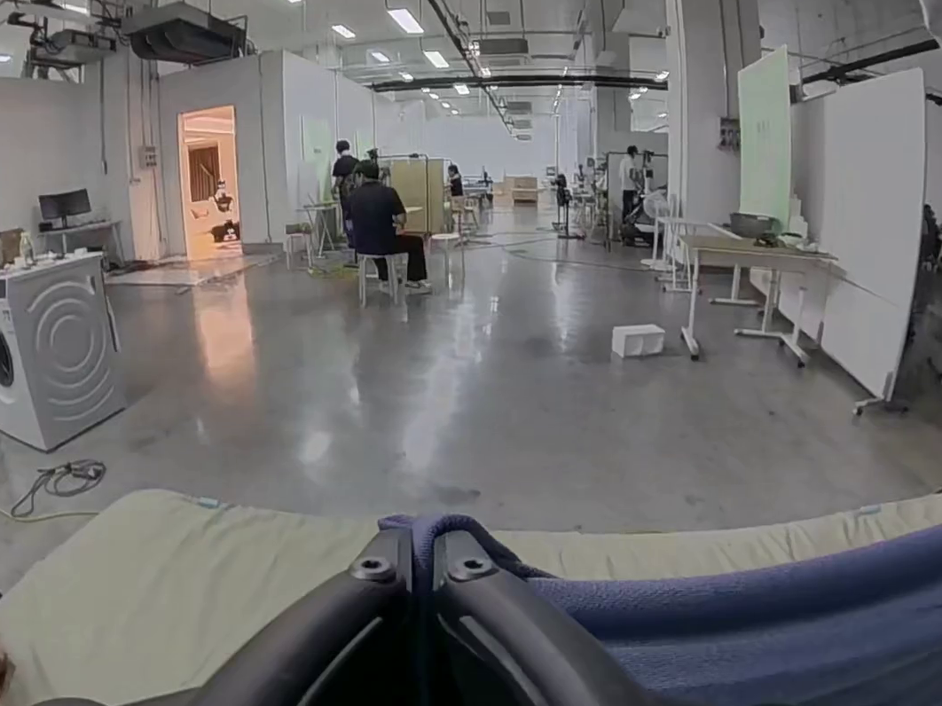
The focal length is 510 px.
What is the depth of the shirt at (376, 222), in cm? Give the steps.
Actual size ≈ 61.5 cm
Endpoints: (376, 181), (376, 254)
Size in the image = 254 - 181 = 73 px
Distance from the camera = focal length * actual size / size in the image = 510 * 61.5 / 73 = 429.7 cm
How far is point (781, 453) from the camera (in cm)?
177.4
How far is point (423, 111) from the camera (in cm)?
695.9
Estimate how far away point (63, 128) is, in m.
5.665
